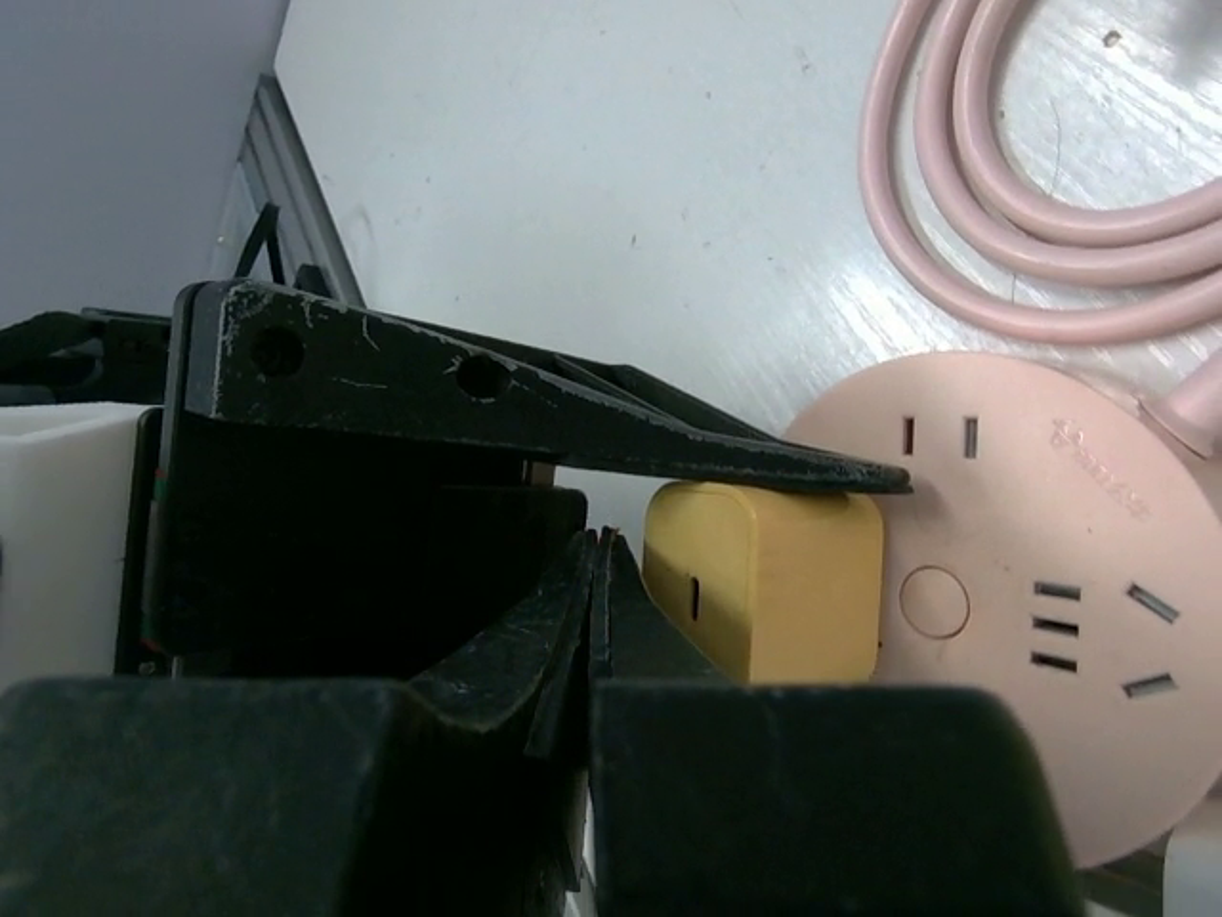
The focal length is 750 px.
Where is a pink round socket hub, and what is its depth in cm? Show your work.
Pixel: (1054, 545)
Edges: (971, 355), (1145, 842)
Apparent span = √((1145 - 971)² + (842 - 355)²) = 517 px
Actual span ≈ 8.8 cm
Distance from the camera = focal length · actual span / apparent span = 750 · 8.8 / 517 = 12.8 cm
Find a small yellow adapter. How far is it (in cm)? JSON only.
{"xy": [770, 577], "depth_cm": 13.0}
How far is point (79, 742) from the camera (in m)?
0.03
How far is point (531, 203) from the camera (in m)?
0.30
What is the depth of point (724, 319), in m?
0.23
